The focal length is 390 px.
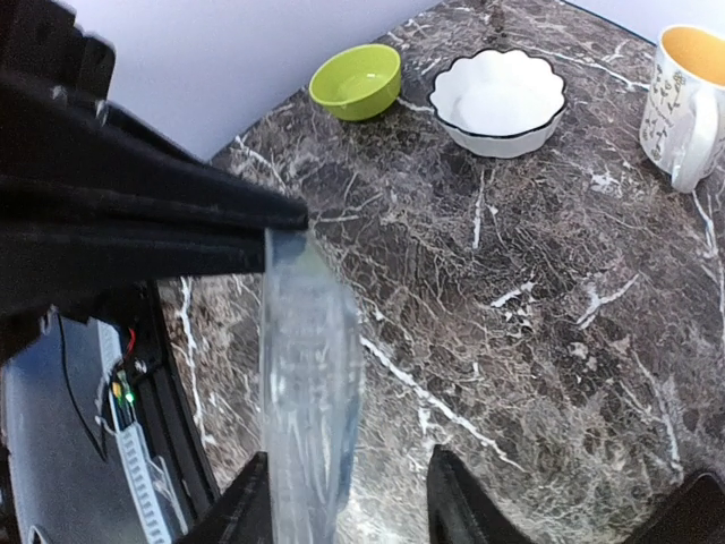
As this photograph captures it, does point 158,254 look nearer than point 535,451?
Yes

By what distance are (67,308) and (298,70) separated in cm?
47.1

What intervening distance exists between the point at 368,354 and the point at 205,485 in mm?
208

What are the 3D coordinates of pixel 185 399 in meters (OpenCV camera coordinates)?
(-0.176, 0.133, 0.369)

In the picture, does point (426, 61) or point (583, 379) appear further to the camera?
point (426, 61)

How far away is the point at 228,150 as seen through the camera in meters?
0.523

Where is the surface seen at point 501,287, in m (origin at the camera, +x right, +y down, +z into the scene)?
(0.121, 0.012, 0.299)

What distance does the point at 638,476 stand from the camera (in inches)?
7.80

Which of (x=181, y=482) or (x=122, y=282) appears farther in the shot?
(x=181, y=482)

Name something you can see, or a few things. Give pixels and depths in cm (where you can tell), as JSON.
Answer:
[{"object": "green bowl", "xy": [357, 79], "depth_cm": 45.3}, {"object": "white scalloped bowl", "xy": [499, 95], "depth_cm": 37.1}, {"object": "white mug", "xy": [685, 95]}]

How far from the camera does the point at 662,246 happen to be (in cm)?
25.5

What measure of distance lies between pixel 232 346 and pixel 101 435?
239mm

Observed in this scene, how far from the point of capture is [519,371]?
0.268 metres

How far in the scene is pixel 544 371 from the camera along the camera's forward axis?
260 millimetres

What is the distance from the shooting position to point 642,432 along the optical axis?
0.210 meters

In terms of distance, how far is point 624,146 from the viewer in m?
0.302

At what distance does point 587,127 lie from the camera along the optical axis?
32.5 cm

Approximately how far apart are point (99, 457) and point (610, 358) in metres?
0.557
